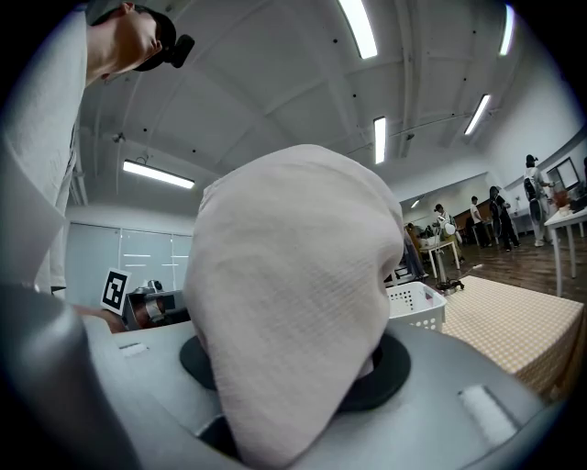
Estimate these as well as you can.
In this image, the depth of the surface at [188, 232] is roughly 2.77 metres.
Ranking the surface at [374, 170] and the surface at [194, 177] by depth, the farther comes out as the surface at [374, 170].
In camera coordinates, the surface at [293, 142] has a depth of 2.68 metres.
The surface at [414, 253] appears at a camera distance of 2.49 metres.
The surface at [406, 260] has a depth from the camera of 2.66 metres.
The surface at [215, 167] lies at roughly 2.66 metres from the camera.
